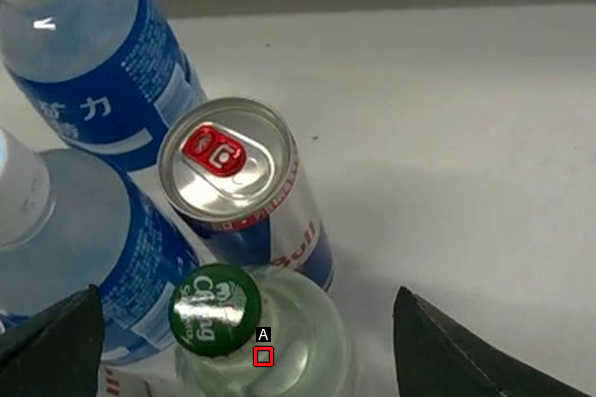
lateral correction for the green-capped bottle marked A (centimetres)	right by 0.4
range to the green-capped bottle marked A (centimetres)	18.7
